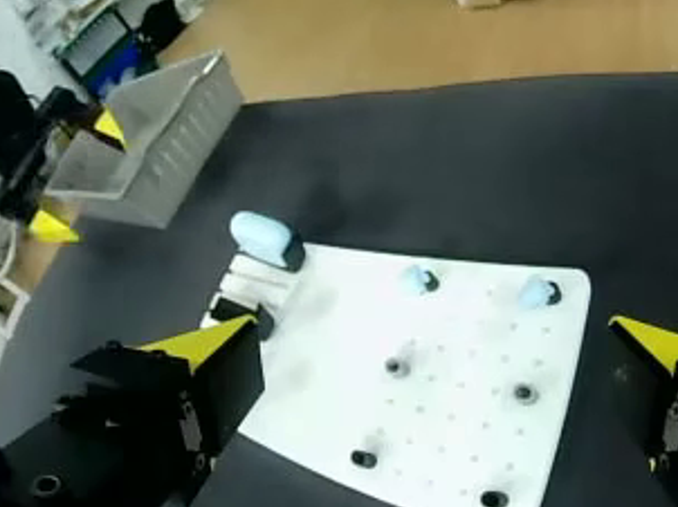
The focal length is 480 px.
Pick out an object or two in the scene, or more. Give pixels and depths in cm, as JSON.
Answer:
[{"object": "board", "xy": [436, 411], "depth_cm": 26.3}]

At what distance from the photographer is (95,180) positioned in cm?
73.8

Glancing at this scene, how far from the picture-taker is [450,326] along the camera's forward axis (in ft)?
0.938

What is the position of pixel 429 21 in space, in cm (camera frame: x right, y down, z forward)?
(37.7, -102.8, 190.5)

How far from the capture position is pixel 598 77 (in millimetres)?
320

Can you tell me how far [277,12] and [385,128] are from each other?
2976 mm

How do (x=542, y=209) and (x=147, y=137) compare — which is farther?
(x=147, y=137)

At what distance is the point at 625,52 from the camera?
122.2 centimetres

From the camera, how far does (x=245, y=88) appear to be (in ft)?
8.130

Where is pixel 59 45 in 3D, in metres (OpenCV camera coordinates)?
(-2.708, -1.677, 3.554)

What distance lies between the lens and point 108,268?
0.583 metres

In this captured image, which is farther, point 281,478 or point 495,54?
point 495,54

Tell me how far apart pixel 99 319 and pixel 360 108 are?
40.0 centimetres

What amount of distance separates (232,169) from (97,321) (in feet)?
0.842

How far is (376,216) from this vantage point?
1.233 feet

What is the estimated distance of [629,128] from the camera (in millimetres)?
282

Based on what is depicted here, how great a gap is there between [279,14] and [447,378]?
3.155 metres

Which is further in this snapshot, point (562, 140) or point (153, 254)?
point (153, 254)
